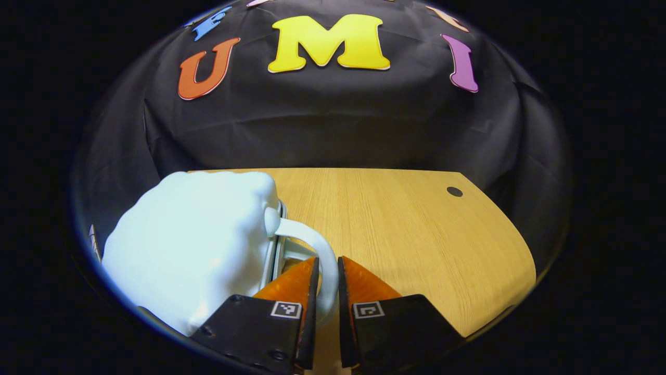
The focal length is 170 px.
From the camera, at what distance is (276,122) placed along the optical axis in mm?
438

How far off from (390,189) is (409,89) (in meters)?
0.34

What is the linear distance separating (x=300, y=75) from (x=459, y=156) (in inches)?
24.40

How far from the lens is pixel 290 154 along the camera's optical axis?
0.51 meters

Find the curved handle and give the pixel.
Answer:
(312, 244)

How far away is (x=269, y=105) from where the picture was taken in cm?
40.4

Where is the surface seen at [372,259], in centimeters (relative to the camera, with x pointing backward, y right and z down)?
(-22.7, 6.3, 12.3)

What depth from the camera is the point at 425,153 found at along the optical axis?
48.3cm

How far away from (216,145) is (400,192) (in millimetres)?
629

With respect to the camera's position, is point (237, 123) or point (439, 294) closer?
point (439, 294)

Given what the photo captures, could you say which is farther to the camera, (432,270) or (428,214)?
(428,214)

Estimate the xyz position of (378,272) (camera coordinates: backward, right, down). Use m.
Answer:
(-0.205, 0.068, 0.138)

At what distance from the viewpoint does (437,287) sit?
164 mm

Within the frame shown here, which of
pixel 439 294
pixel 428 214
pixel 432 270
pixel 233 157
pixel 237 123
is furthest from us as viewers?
pixel 233 157

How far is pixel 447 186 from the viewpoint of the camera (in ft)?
1.34

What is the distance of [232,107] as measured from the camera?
1.307ft

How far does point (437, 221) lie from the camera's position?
289 mm

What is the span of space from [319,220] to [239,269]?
21.6 centimetres
